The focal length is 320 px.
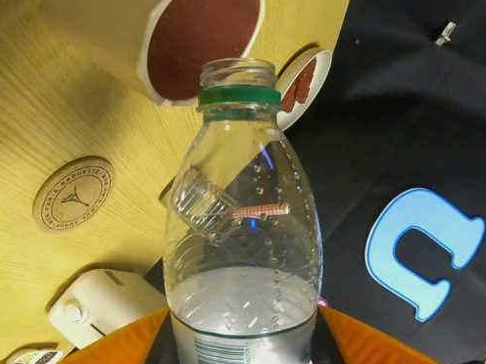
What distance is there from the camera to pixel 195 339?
0.334 ft

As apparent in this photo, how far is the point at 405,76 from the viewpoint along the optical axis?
0.874m

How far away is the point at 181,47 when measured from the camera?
169mm

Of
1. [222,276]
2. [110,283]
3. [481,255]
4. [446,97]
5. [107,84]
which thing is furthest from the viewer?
[446,97]

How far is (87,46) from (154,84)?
0.039 meters

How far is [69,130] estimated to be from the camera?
210 mm

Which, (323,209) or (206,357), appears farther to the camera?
(323,209)

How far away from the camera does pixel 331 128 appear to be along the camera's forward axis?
2.659 ft

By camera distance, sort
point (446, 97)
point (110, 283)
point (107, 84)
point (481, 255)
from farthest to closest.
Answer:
point (446, 97), point (481, 255), point (110, 283), point (107, 84)

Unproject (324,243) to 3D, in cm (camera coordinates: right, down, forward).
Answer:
(18.4, 15.9, 69.6)

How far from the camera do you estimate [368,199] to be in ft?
2.407

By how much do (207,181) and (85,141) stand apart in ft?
0.586

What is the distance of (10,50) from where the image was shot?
0.130 m

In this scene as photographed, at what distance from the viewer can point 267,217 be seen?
0.099 metres

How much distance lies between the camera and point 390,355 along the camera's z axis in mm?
89

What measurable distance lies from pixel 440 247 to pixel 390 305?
211 mm

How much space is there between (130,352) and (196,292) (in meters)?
0.039

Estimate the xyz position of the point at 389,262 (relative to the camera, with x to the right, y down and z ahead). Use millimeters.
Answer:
(341, 215, 675)

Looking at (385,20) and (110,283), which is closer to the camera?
(110,283)

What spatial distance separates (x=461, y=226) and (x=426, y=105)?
1.415 feet

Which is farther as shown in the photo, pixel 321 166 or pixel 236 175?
pixel 321 166

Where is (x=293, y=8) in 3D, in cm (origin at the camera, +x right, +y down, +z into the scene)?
(7.3, -29.3, 40.3)

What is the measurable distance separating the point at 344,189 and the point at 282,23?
1.571 feet
